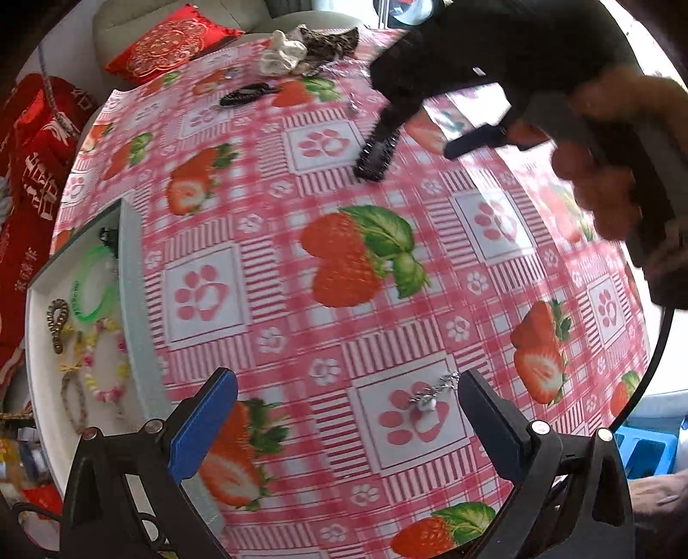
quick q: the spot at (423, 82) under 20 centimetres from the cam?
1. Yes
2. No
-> 1
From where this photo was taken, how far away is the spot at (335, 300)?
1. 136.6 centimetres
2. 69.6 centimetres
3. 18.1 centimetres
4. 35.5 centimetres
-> 3
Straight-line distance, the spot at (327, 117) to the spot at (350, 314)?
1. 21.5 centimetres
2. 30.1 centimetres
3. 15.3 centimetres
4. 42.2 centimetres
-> 1
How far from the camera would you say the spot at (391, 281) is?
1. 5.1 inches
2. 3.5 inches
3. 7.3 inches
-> 3
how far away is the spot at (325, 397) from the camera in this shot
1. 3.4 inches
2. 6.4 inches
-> 2
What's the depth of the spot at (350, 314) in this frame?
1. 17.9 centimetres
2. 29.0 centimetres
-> 1
